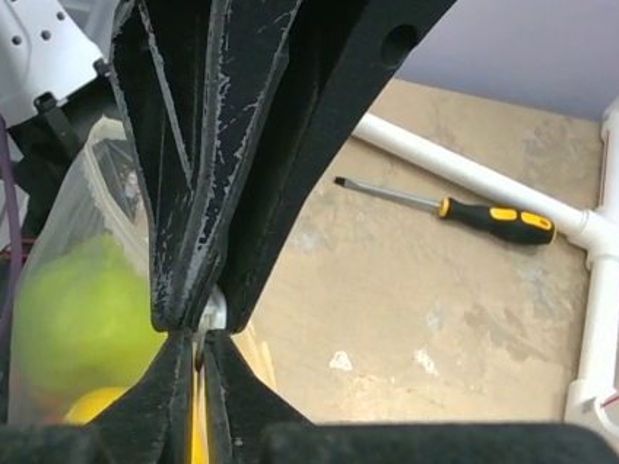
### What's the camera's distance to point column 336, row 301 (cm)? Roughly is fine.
around 53 cm

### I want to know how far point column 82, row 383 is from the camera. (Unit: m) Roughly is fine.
around 0.28 m

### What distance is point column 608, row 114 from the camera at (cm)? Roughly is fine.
around 74 cm

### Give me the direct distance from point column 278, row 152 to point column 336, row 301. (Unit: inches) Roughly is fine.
around 16 in

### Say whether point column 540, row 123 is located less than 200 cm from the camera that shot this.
yep

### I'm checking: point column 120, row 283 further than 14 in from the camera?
nope

